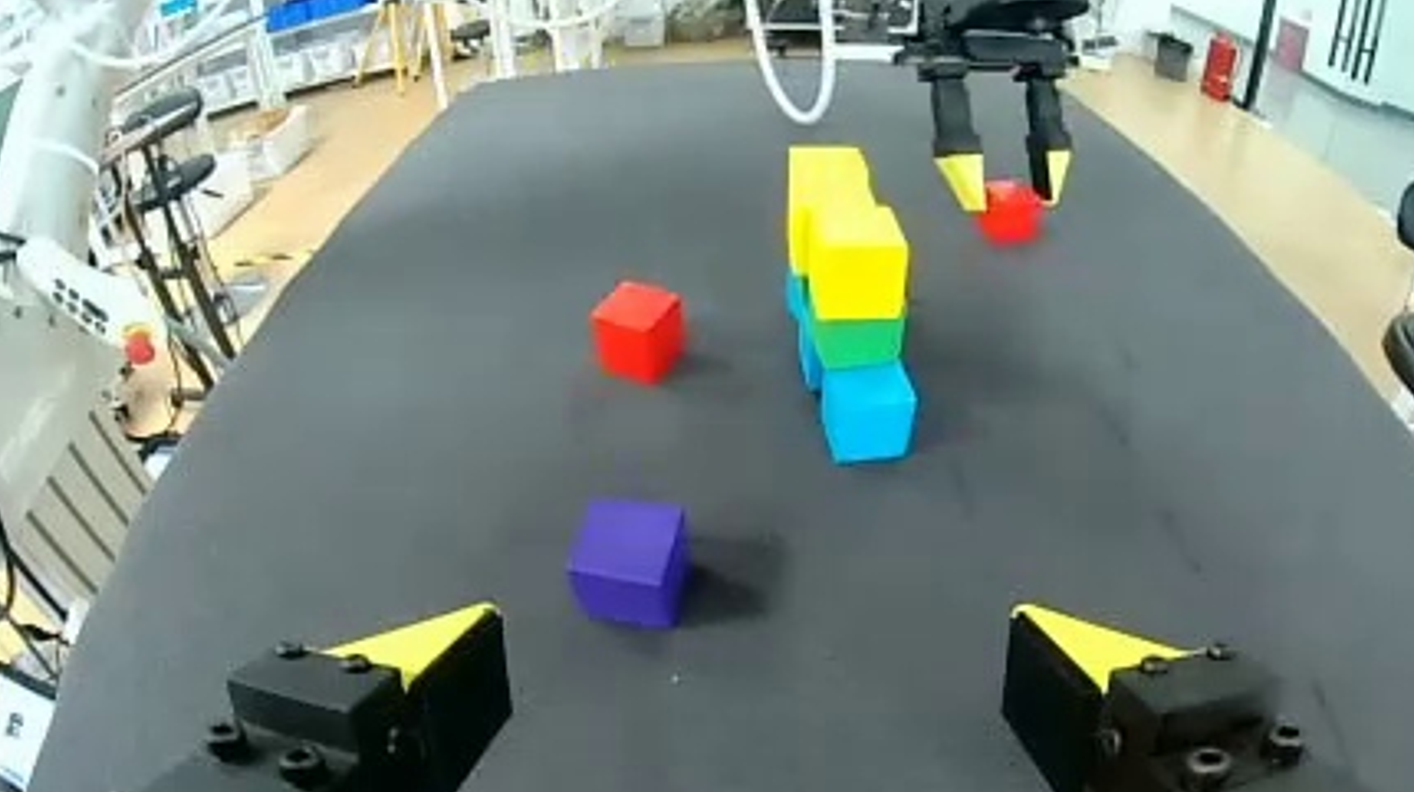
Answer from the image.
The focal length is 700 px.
Is the loose red cube near (636, 330) less broad than 8.9 cm? Return a boolean.
true
Moving the loose red cube near (636, 330) toward the purple cube near (633, 557): up or down, as seen in the picture?
down
